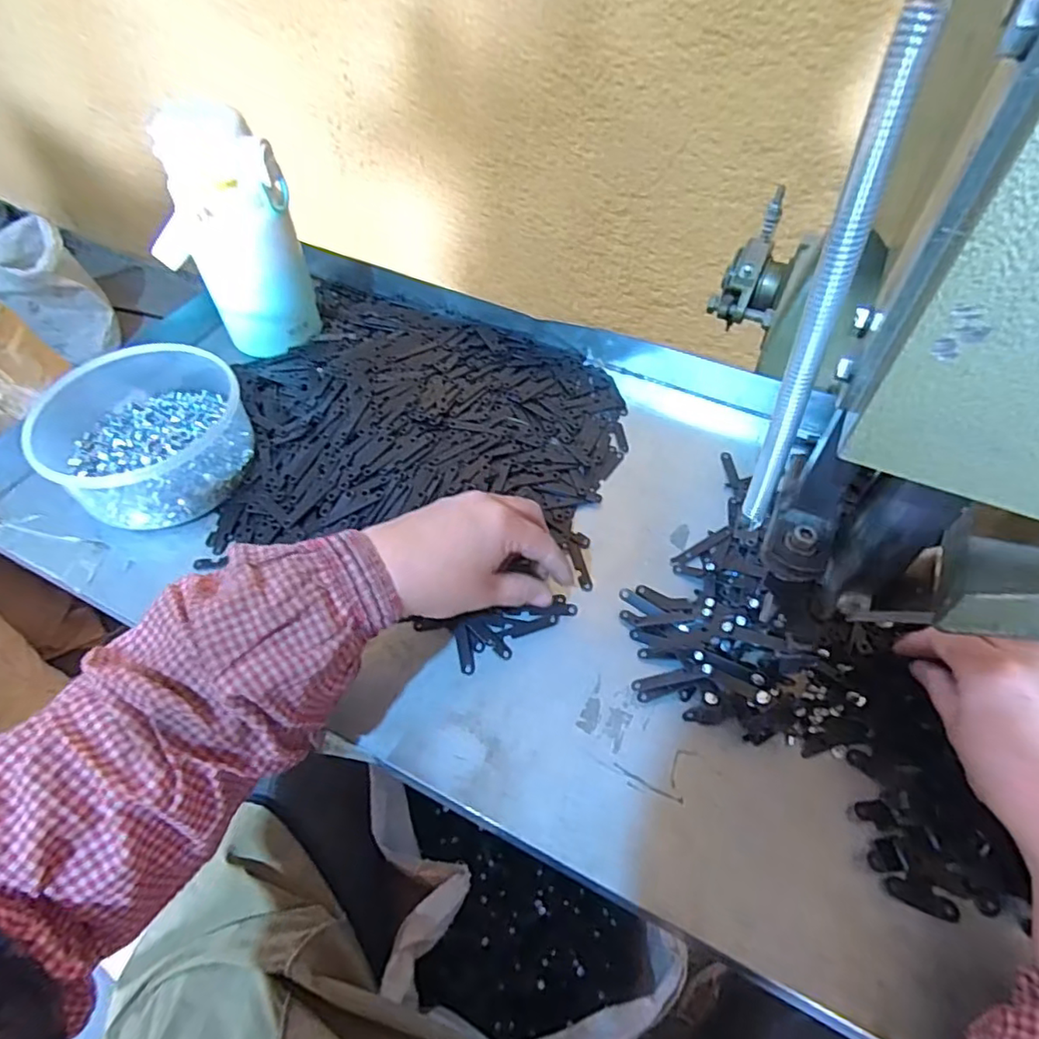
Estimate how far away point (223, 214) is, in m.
0.479
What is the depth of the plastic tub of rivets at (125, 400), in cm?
47.9
